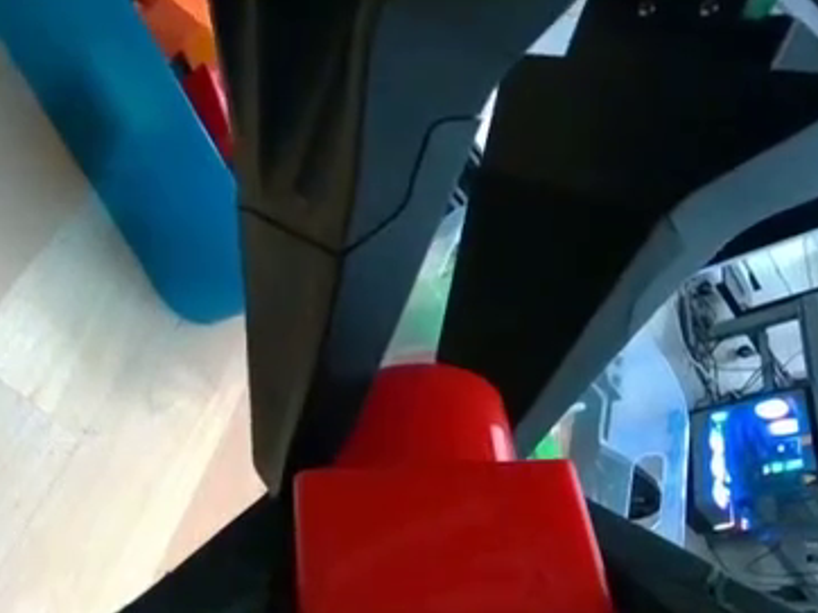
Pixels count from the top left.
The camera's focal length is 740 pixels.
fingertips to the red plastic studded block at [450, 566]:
3.4 cm
